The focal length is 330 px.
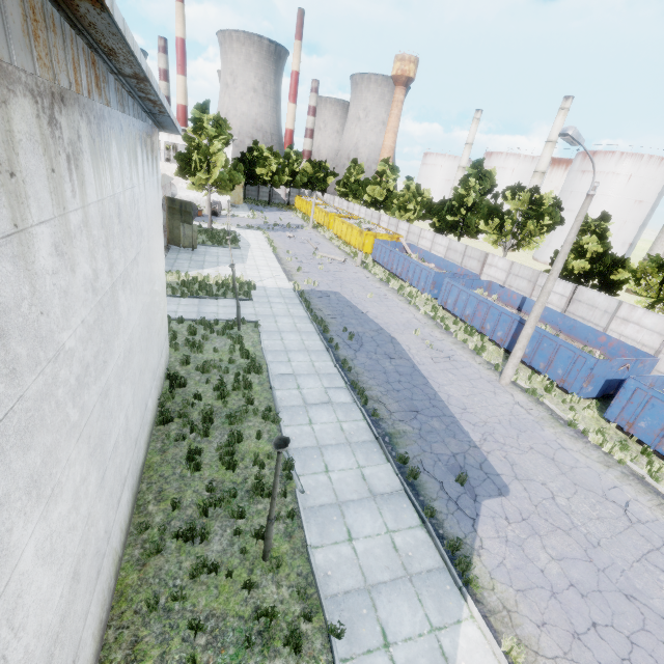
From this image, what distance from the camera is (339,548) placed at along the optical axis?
7629 mm

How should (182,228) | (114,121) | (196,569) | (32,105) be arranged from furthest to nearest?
(182,228) → (196,569) → (114,121) → (32,105)

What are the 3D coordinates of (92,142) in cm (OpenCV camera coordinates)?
(-340, -269, 472)

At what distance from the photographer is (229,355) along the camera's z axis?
14.2m

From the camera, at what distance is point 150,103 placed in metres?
6.95

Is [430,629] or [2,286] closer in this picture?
[2,286]

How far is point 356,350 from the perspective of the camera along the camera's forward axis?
1648 centimetres

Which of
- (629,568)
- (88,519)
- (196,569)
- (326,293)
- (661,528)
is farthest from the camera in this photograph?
(326,293)

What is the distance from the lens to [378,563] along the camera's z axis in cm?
746

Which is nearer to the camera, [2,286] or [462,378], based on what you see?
[2,286]

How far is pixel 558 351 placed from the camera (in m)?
16.4

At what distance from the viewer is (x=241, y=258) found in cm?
2822

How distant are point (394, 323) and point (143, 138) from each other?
626 inches

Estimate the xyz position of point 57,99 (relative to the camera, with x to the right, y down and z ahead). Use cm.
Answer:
(-303, -257, 367)

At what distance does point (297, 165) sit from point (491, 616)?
72.4 m

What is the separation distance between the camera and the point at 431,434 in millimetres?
11773

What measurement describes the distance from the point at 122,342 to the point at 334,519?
20.7 ft

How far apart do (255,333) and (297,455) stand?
798cm

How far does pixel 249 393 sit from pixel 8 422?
8.80 meters

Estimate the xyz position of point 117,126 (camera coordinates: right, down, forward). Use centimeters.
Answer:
(-379, -364, 587)

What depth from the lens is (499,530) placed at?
873 cm

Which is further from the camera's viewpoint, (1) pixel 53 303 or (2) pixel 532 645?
(2) pixel 532 645

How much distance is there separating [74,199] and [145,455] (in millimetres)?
7043
